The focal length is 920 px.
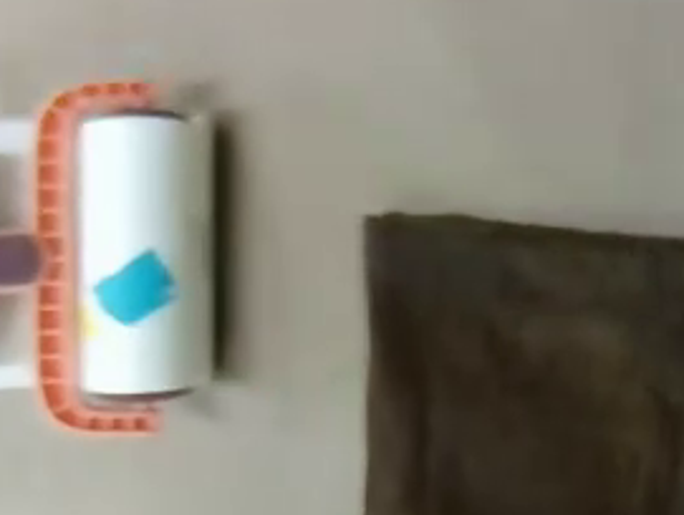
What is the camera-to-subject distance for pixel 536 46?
268mm

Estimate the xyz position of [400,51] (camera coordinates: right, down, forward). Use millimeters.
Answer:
(18, -69, 304)

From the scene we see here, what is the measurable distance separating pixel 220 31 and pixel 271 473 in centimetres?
17.8

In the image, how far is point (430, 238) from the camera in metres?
0.282

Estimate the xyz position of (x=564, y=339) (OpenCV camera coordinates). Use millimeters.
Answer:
(61, 22, 250)

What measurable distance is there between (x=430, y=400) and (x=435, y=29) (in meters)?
0.120

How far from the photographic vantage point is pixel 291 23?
1.117ft

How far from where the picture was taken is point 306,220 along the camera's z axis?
1.087ft

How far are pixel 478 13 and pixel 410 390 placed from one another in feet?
0.395

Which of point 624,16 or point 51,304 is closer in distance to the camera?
point 624,16

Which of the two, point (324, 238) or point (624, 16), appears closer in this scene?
point (624, 16)

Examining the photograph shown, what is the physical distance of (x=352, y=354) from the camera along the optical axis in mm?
315

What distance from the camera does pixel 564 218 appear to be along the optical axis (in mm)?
259

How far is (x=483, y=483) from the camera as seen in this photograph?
26.5cm

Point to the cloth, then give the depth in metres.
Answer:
[612, 496], 0.235 metres

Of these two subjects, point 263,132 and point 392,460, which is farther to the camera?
point 263,132

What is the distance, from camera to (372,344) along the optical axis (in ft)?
0.967

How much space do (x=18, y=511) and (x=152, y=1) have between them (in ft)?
0.949
